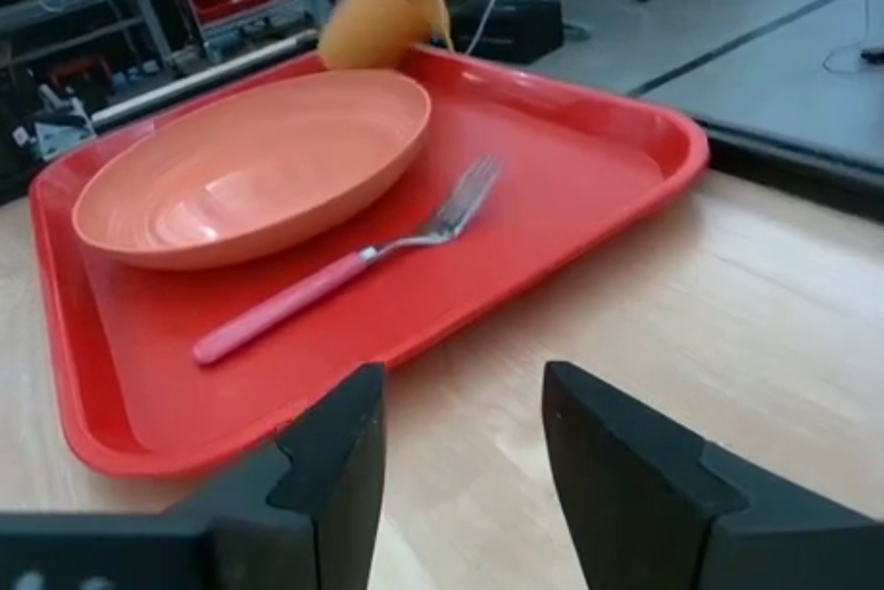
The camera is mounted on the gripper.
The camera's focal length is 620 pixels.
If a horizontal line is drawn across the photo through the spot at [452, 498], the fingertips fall above it.
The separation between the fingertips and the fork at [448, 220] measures 24 cm.
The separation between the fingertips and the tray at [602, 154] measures 30 cm.
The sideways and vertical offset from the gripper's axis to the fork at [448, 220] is 1 cm to the right and 3 cm down.
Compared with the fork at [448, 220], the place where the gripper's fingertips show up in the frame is lower.
